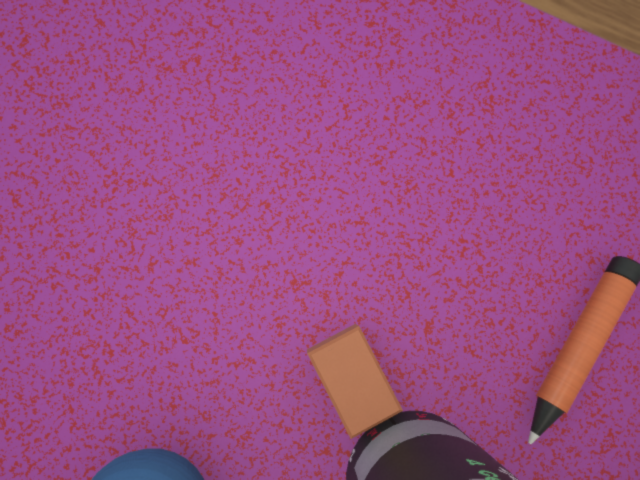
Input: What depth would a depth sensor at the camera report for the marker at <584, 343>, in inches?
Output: I'd say 9.9in.
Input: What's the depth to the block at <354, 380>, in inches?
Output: 9.5in.
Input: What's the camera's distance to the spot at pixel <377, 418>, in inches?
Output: 9.4in.
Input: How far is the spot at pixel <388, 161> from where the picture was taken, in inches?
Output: About 10.7in.
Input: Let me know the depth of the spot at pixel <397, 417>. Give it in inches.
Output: Maybe 9.7in.
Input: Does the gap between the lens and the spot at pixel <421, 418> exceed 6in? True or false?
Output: true
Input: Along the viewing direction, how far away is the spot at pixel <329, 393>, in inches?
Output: Roughly 9.5in from the viewpoint.
